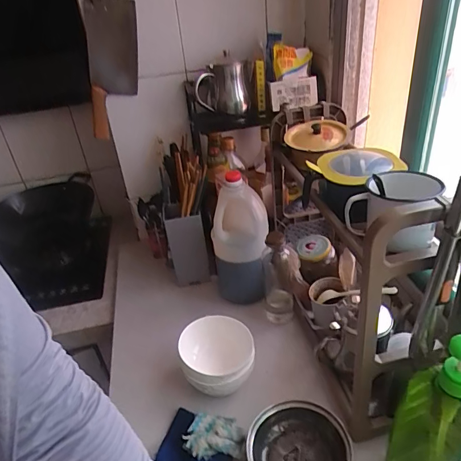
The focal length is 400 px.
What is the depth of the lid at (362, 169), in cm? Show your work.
Endpoints: (313, 171), (404, 162)
Physical size: about 13.1 cm
Size in pixels = sqrt((404 - 313)^2 + (171 - 162)^2) = 91 px
Depth = focal length * physical size / size in pixels = 400 * 13.1 / 91 = 57.6 cm
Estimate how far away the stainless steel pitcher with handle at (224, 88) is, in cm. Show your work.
Endpoints: (194, 91), (247, 91)
Physical size: about 11.4 cm
Size in pixels = 247 - 194 = 53 px
Depth = focal length * physical size / size in pixels = 400 * 11.4 / 53 = 86.0 cm
